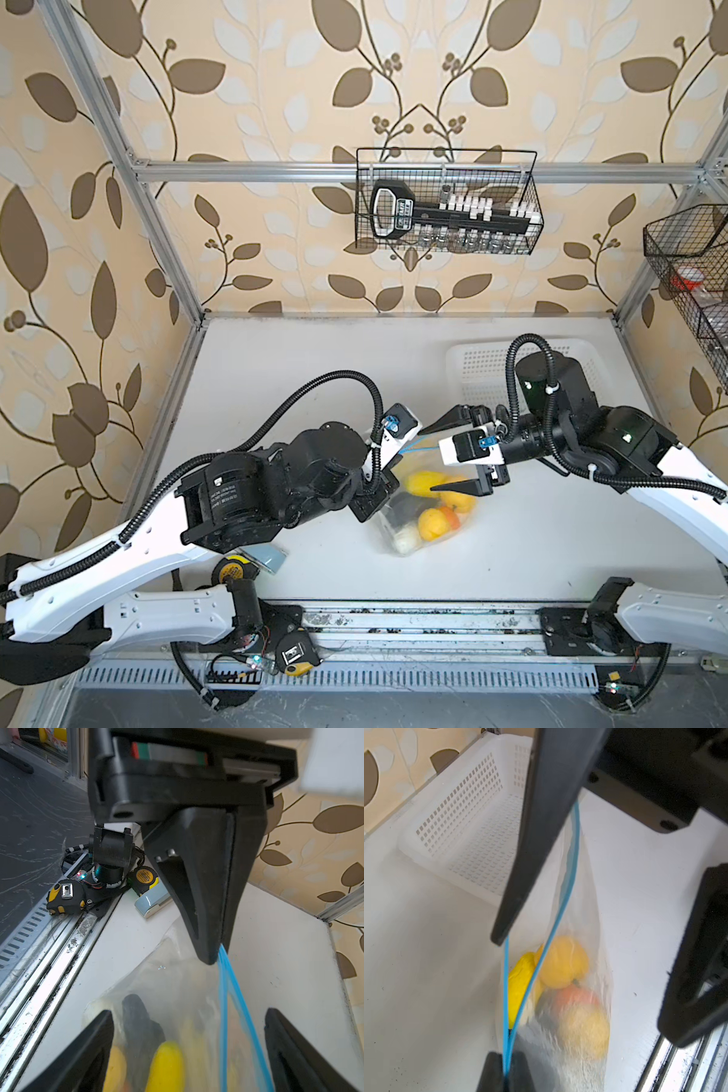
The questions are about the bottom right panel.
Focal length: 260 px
Would the spot at column 445, row 744 be more than 200 centimetres from the camera in this shot? (Y/N)
Answer:
N.
Given the spot at column 404, row 740 and the spot at column 623, row 990, return the one farther from the camera.
Answer:
Farther: the spot at column 404, row 740
When you look at this picture and think about how far things are from the camera, which would you say is nearer, the spot at column 610, row 1066 or the spot at column 634, row 788?
Answer:
The spot at column 634, row 788, it seems.
For the spot at column 471, row 799 and the spot at column 719, row 751, whose distance to the camera is larger?
Answer:
My answer is the spot at column 471, row 799.
Distance from the spot at column 719, row 751 to the spot at column 634, row 788? I need it in cm.
Answer:
I'd say 3.4 centimetres.
